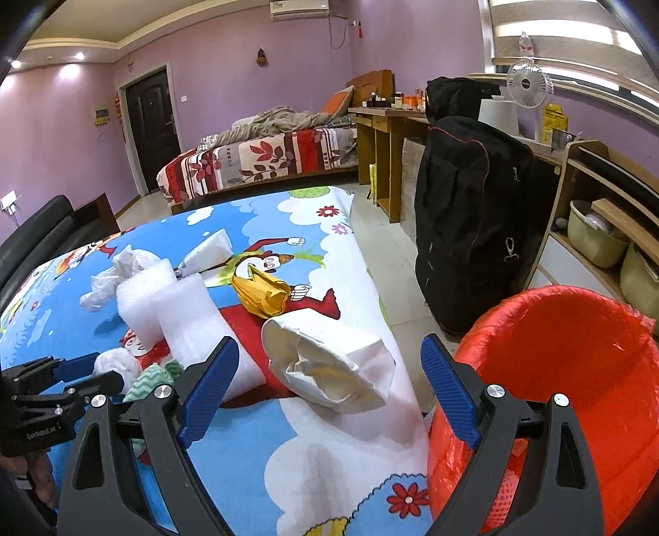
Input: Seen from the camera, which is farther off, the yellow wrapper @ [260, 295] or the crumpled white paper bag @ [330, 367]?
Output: the yellow wrapper
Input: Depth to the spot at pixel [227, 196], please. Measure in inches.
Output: 90.8 in
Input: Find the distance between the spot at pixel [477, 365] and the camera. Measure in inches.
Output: 5.1 in
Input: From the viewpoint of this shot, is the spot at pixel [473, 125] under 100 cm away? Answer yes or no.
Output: yes
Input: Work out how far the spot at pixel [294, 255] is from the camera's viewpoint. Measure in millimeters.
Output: 305 mm
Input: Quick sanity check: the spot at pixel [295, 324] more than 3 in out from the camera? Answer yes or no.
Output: yes
